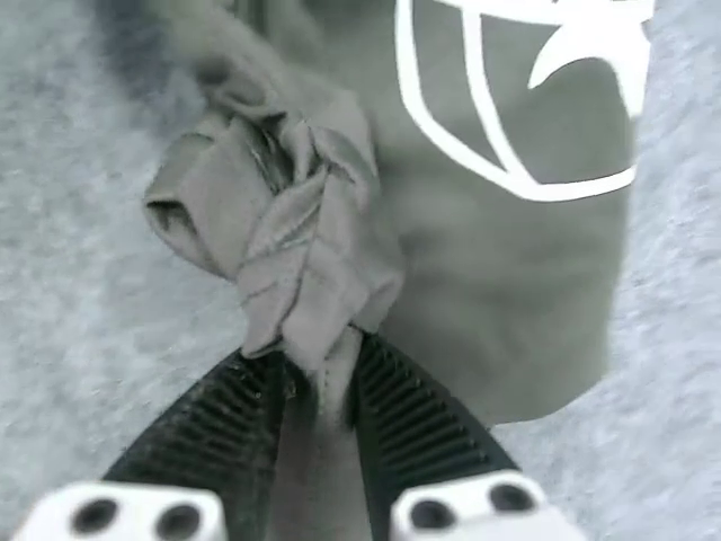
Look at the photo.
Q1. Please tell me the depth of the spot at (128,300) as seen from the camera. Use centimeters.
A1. 16.5 centimeters

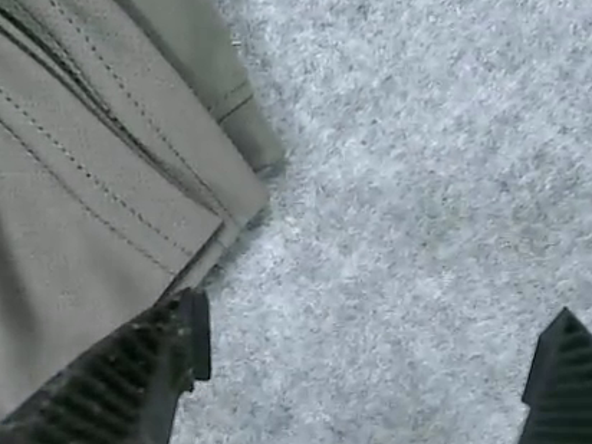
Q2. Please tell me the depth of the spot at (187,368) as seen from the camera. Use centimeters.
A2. 12.2 centimeters

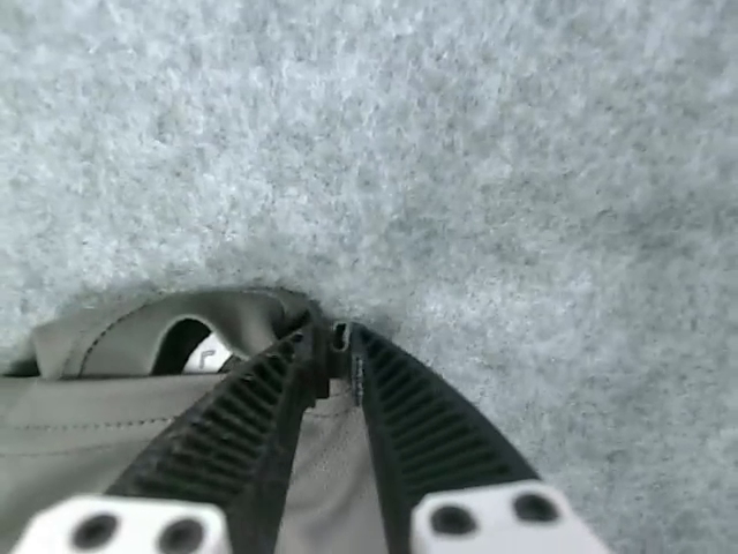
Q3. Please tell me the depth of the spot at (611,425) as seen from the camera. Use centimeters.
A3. 16.2 centimeters

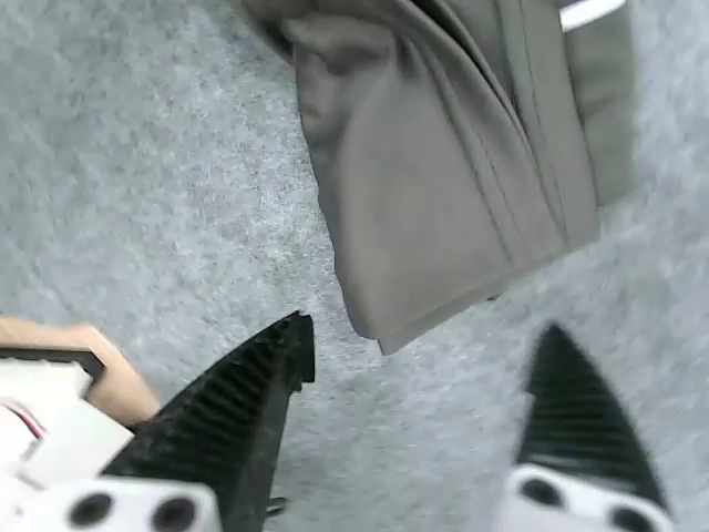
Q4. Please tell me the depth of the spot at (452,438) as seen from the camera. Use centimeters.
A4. 26.5 centimeters

